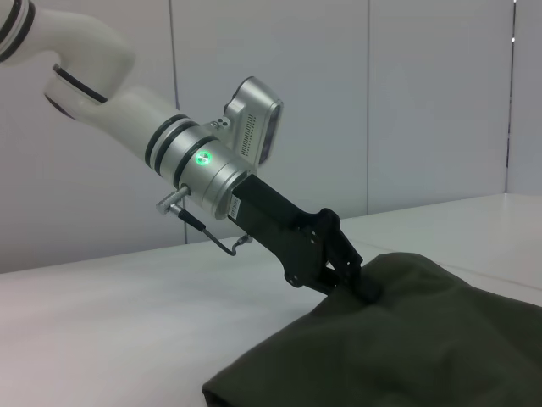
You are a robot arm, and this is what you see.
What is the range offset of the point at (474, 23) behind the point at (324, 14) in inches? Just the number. 6.8
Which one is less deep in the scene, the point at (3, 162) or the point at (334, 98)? point at (3, 162)
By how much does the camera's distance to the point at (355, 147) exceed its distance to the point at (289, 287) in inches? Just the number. 17.8
